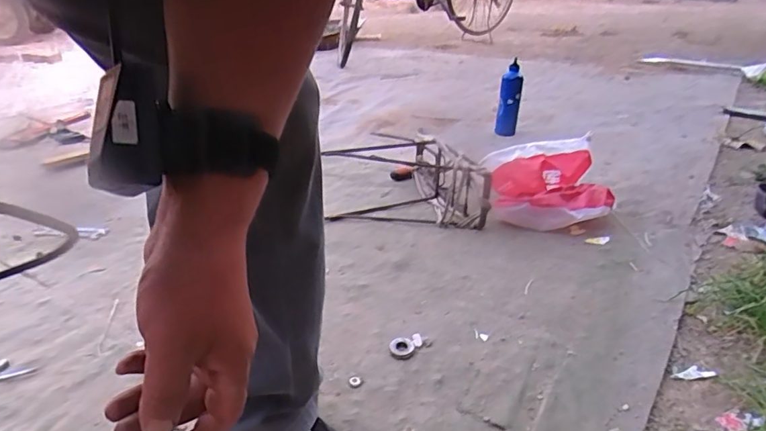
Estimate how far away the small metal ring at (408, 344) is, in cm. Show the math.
Endpoints: (389, 350), (424, 342)
True size ≈ 5.9 cm
Size in the image = √((424 − 389)² + (350 − 342)²) = 36 px
Focal length ≈ 500 px
Depth = focal length × true size / size in the image = 500 × 5.9 / 36 = 81.9 cm
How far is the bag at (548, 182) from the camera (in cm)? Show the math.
Endpoints: (493, 215), (611, 190)
True size ≈ 28.5 cm
Size in the image = √((611 − 493)² + (215 − 190)²) = 121 px
Depth = focal length × true size / size in the image = 500 × 28.5 / 121 = 117.8 cm
